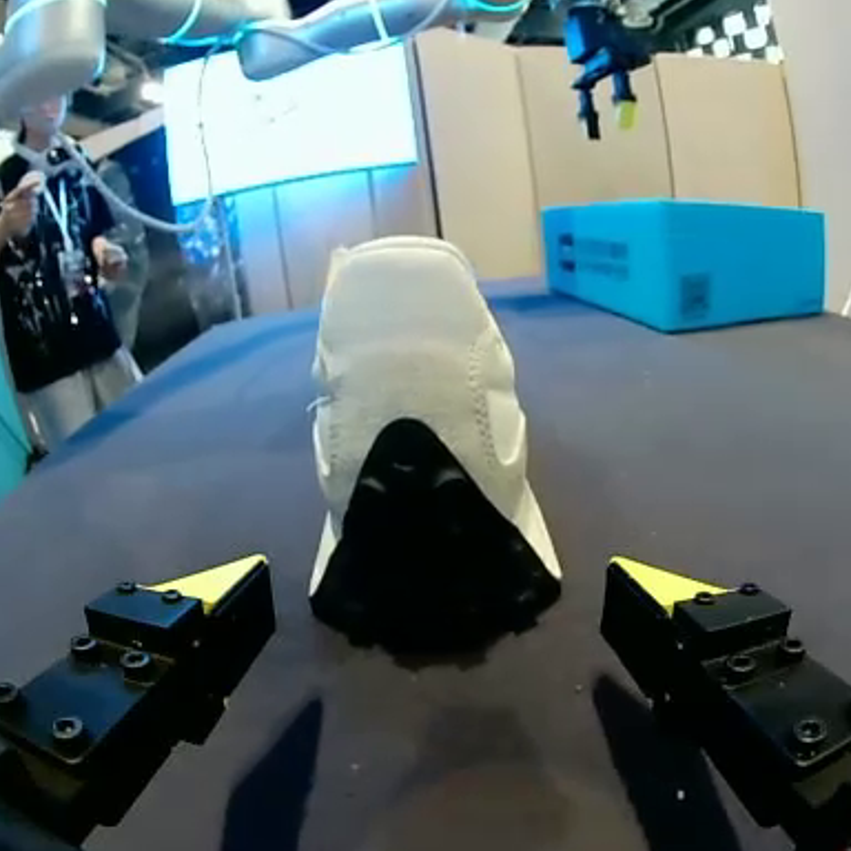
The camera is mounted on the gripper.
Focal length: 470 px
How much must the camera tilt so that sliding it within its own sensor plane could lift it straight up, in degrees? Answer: 24
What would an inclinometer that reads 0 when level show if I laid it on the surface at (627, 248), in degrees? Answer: 90
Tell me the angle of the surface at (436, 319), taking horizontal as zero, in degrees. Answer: 74
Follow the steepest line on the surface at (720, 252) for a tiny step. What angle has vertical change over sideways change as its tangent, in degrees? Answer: 90
